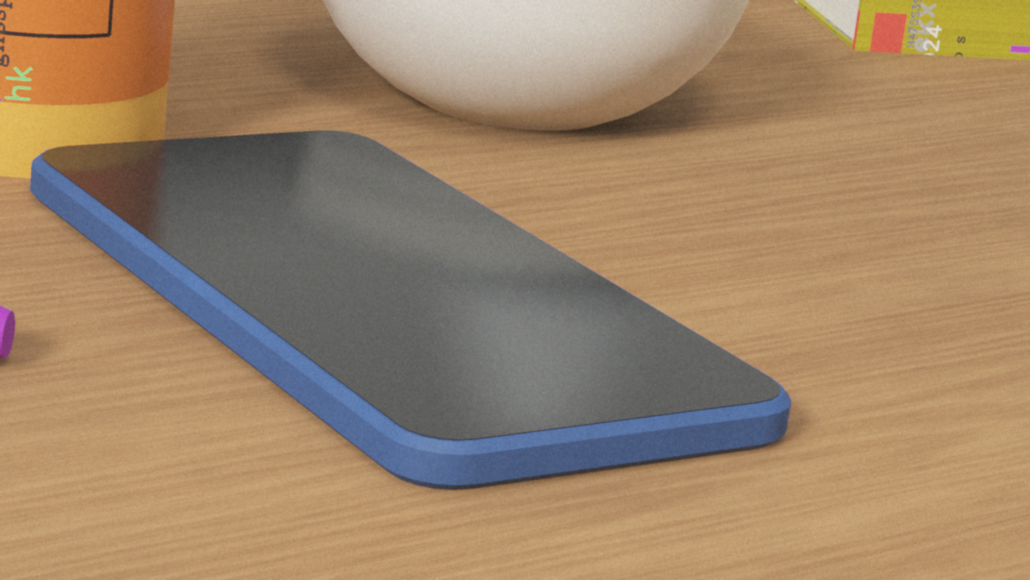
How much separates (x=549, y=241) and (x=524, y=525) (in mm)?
139

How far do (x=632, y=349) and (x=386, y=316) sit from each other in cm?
4.2

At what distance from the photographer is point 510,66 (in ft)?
2.011

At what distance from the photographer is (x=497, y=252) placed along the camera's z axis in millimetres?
531

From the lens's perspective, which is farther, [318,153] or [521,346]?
[318,153]

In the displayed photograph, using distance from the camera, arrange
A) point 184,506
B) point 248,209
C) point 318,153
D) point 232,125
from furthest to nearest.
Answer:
1. point 232,125
2. point 318,153
3. point 248,209
4. point 184,506

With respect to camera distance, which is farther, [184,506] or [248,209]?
[248,209]

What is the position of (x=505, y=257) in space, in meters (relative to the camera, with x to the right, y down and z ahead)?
(-0.002, -0.006, 0.529)

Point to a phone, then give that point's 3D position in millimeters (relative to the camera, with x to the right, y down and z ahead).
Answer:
(408, 309), at (-18, 3, 497)

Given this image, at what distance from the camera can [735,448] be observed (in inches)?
18.57

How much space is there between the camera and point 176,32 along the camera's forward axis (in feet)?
2.254

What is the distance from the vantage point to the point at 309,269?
20.12 inches

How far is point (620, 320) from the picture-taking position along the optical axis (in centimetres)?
50.4

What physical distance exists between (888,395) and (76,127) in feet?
0.559

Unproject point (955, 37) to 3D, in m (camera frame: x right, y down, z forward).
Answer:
(0.113, -0.065, 0.751)

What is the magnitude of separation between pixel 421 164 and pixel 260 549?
0.659ft

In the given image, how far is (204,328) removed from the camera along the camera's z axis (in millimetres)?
499

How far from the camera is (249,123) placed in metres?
0.622
